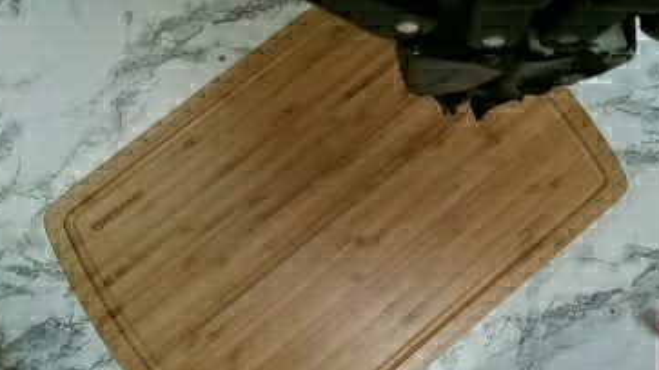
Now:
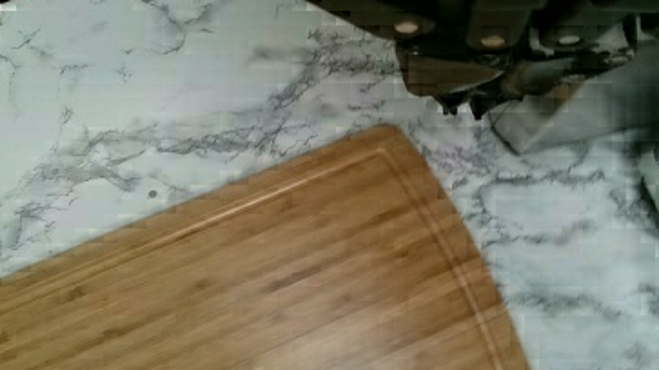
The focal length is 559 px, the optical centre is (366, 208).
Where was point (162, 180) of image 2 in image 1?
[226, 46]
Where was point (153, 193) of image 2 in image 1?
[221, 57]
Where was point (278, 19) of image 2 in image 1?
out of view
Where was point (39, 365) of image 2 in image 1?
[177, 207]
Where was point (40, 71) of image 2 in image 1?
out of view
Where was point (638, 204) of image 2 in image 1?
out of view
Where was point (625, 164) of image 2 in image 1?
out of view
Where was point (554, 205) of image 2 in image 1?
out of view
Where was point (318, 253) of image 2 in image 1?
[375, 58]
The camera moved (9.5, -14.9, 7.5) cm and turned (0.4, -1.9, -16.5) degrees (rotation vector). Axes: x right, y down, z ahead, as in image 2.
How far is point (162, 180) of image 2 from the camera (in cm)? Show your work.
In image 1: (226, 46)
Lens distortion: small
Without the rotation = (226, 46) rotated by (-0.4, 1.9, 16.5) degrees = (296, 21)
Shift in y = 21 − 180 = -159 px
Pixels from centre = 21 − 208 = -187 px
Depth = (focal length × move down − pixels from centre × move ahead) ÷ shift = (559 × (-14.9) − (-187) × 7.5) ÷ (-159) = (-8329.1 − (-1402.5)) ÷ (-159) = -6926.6 ÷ (-159) = 43.6 cm
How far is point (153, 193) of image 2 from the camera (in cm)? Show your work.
In image 1: (221, 57)
Lens distortion: small
Without the rotation = (221, 57) rotated by (-0.4, 1.9, 16.5) degrees = (288, 30)
Shift in y = 30 − 193 = -163 px
Pixels from centre = 30 − 208 = -178 px
Depth = (focal length × move down − pixels from centre × move ahead) ÷ shift = (559 × (-14.9) − (-178) × 7.5) ÷ (-163) = (-8329.1 − (-1335)) ÷ (-163) = -6994.1 ÷ (-163) = 42.9 cm
